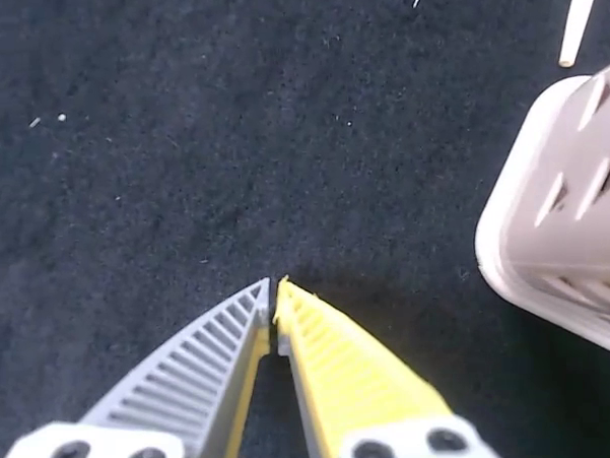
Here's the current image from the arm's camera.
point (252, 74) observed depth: 0.142 metres
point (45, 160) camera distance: 0.137 metres
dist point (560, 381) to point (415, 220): 0.065 metres
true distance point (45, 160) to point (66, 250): 0.028 metres
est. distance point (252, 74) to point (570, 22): 0.104 metres
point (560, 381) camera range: 0.142 metres
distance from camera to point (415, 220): 0.142 metres
